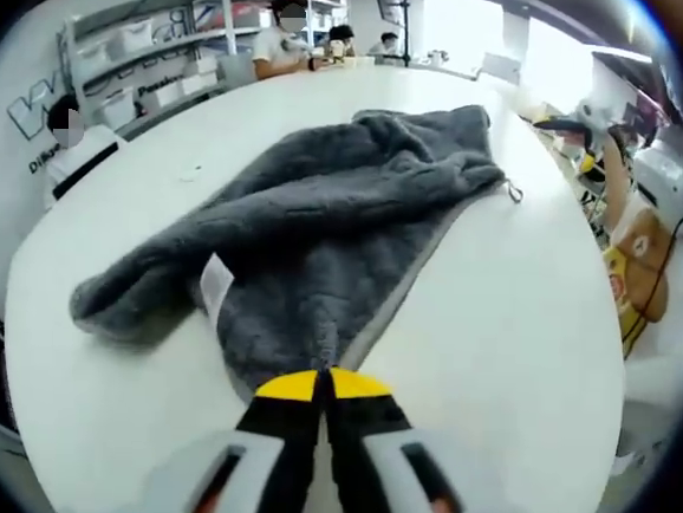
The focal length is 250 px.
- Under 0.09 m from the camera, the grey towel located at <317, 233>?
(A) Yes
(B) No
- B
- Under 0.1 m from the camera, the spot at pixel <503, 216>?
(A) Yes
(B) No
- B
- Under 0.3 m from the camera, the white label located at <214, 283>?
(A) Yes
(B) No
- A
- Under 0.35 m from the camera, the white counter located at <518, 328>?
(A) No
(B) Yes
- B
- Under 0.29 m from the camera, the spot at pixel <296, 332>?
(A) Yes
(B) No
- A
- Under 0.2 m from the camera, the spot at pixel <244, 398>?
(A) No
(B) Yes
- B
